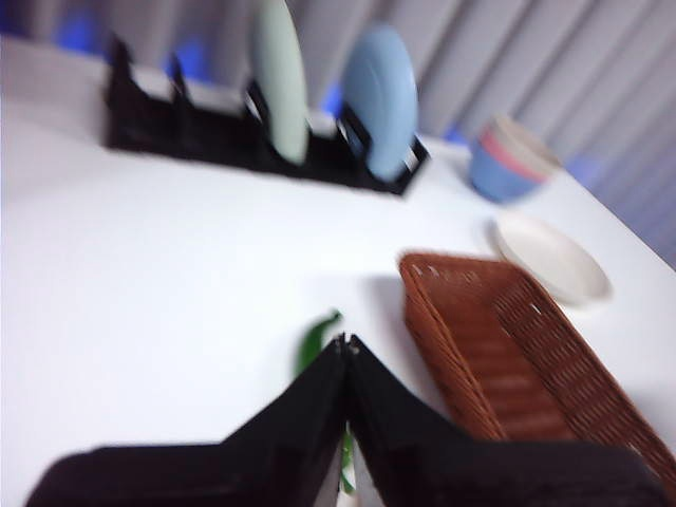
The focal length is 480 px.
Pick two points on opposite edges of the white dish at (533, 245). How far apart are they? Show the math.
Actual span ≈ 18.9 cm
Opposite edges: (498, 216), (600, 298)
Apparent span = √((600 - 498)² + (298 - 216)²) = 131 px
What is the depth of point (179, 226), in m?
0.460
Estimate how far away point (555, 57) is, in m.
0.921
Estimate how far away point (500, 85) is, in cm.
93.0
